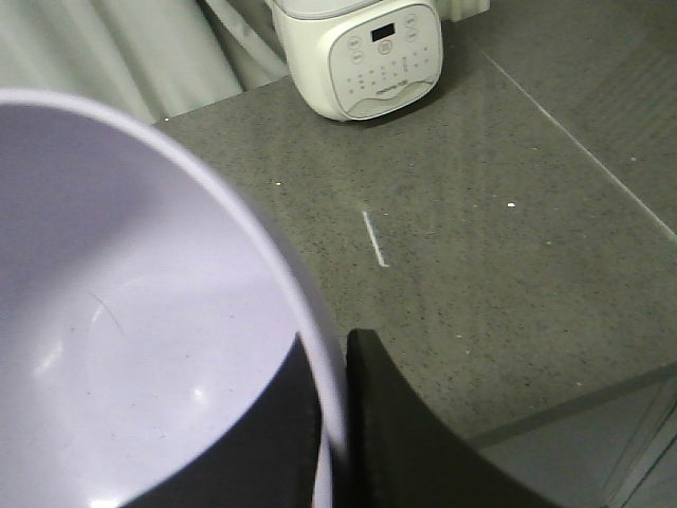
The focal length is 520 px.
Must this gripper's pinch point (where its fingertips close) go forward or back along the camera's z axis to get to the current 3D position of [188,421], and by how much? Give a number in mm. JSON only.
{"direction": "forward", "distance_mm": 38}

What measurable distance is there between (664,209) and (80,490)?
56.5cm

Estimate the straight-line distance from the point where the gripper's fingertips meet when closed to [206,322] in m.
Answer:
0.054

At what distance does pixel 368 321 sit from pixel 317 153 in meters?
0.280

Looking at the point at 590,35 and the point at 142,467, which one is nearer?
the point at 142,467

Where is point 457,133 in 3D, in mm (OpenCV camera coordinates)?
(154, -134, 679)

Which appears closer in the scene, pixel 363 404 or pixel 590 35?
pixel 363 404

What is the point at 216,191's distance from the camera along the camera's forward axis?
103mm

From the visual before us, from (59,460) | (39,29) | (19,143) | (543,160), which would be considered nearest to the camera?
(19,143)

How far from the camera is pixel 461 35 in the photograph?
82.8 cm

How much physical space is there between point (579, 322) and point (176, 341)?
41.5cm

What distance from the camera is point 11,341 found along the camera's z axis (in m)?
0.158

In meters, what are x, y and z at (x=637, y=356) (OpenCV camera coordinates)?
(0.252, 0.100, 0.444)

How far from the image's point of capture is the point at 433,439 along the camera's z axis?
0.244 feet

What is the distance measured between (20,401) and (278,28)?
26.34 inches

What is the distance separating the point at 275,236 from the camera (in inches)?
4.03

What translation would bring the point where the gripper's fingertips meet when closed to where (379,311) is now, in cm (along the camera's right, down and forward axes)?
(4.1, 4.5, 40.7)

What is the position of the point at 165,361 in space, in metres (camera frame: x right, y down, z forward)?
(-0.053, 0.038, 0.160)

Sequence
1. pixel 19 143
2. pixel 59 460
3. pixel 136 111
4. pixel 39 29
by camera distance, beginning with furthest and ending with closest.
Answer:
pixel 136 111 → pixel 39 29 → pixel 59 460 → pixel 19 143

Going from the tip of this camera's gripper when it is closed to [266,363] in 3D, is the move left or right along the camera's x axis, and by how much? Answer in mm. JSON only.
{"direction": "left", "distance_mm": 21}

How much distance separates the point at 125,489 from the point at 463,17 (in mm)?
874

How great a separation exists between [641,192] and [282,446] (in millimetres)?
587

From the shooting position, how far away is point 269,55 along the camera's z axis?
83.7 centimetres

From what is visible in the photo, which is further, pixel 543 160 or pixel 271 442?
pixel 543 160

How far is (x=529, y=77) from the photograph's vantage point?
722 millimetres

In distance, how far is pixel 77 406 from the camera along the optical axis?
0.161 m

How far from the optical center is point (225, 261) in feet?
0.483
